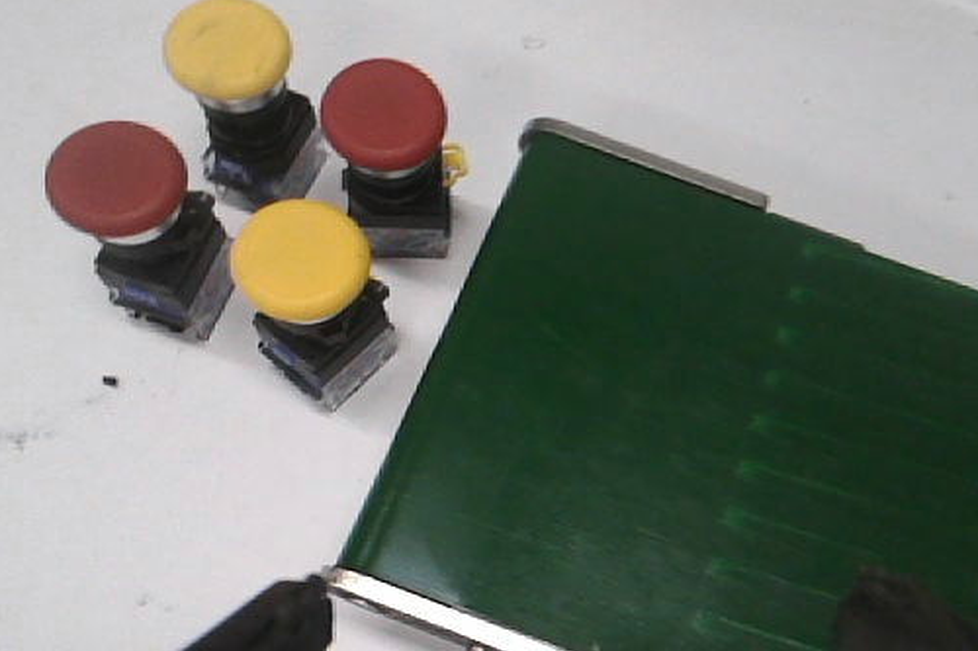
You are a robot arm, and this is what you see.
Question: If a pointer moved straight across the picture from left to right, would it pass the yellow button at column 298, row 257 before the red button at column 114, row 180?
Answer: no

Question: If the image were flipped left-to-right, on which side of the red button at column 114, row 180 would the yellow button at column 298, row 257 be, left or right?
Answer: left

